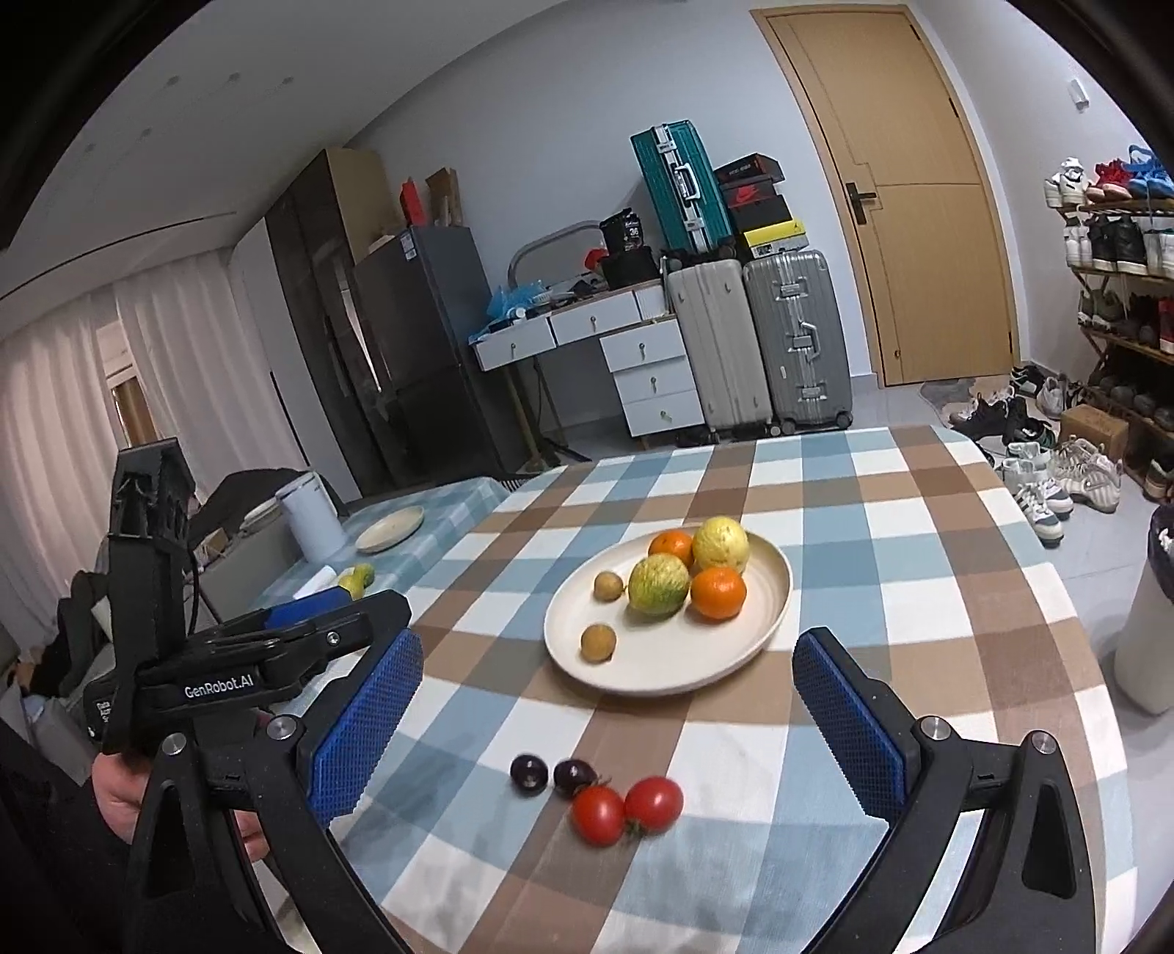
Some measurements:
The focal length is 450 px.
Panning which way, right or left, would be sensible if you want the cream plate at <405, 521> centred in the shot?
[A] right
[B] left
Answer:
B
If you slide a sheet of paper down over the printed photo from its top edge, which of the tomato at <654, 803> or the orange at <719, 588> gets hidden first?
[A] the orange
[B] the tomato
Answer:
A
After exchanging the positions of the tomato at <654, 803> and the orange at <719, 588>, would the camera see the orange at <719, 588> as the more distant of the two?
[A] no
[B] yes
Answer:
A
